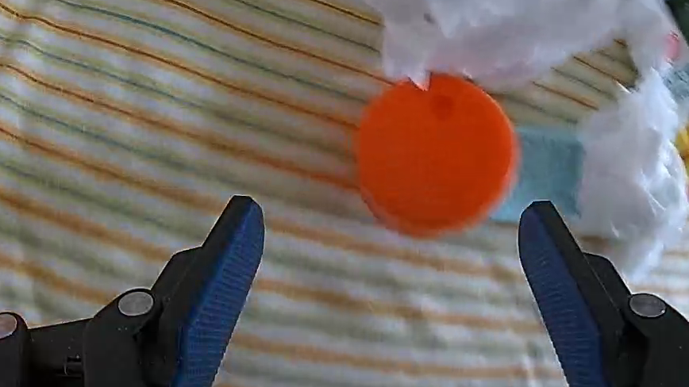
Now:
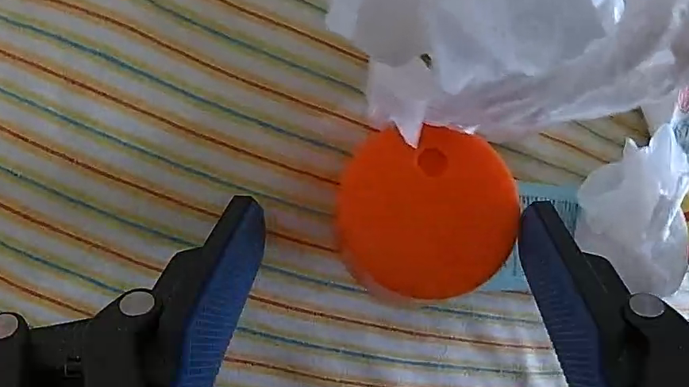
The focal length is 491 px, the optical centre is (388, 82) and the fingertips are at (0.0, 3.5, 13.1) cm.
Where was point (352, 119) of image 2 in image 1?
[370, 73]
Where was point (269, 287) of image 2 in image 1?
[301, 221]
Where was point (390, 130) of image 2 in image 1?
[403, 82]
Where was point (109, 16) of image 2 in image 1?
out of view
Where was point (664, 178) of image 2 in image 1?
[654, 115]
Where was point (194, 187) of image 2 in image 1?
[242, 135]
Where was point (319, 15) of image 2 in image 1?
out of view
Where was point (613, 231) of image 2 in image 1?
[610, 168]
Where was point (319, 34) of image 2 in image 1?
[339, 3]
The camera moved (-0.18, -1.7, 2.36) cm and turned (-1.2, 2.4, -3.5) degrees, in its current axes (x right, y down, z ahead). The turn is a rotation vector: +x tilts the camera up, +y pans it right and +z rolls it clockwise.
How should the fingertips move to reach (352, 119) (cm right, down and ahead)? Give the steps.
Match in image 1: (370, 73)
Lens distortion: small
Without the rotation = (370, 73) rotated by (1.2, -2.4, 3.5) degrees = (350, 61)
Disparity in y = 61 − 119 = -58 px
Pixels from centre = 61 − 82 = -21 px
Depth = (focal length × move down − pixels from centre × move ahead) / disparity = (491 × (-1.7) − (-21) × 2.36) / (-58) = (-834.7 − (-49.56)) / (-58) = -785.14 / (-58) = 13.5 cm
Right of the camera = (x − centre x) × depth / focal length = (352 − 388) × 13.5 / 491 = -1.0 cm
Down from the camera = (y − centre y) × depth / focal length = (119 − 82) × 13.5 / 491 = 1.0 cm
Offset = (right, down, depth) − fingertips = (-1.0, 1.0, 13.5) − (0.0, 3.5, 13.1) = (-1.0, -2.5, 0.4) cm
Between the fingers? no
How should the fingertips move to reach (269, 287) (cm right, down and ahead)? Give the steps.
Match in image 1: (301, 221)
Lens distortion: too large to triangulate
Depth by eye ≈ 11.5 cm
Right of the camera ≈ -3.0 cm
Down from the camera ≈ 5.3 cm
Offset = (right, down, depth) − fingertips = (-3.0, 5.3, 11.5) − (0.0, 3.5, 13.1) = (-3.0, 1.8, -1.6) cm
Between the fingers? maybe
